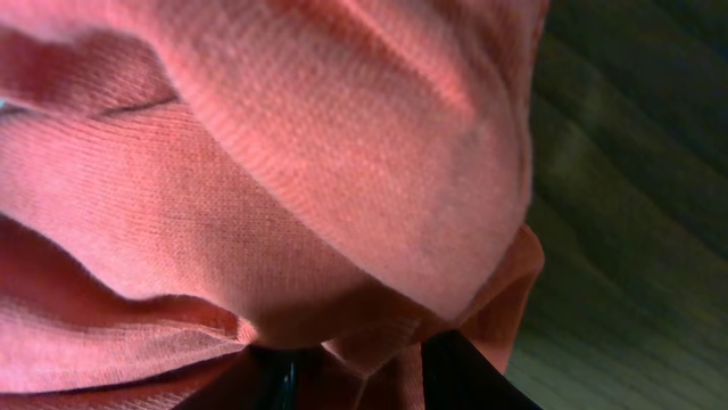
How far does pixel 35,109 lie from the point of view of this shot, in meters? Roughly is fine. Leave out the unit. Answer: 0.08
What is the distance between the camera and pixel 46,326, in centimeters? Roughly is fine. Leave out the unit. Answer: 9
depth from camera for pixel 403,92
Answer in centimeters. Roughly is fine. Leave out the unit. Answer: 7
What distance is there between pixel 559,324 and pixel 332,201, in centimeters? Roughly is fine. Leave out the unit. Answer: 7
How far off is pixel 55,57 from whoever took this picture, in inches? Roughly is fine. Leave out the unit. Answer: 3
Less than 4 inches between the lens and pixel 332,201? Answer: Yes.
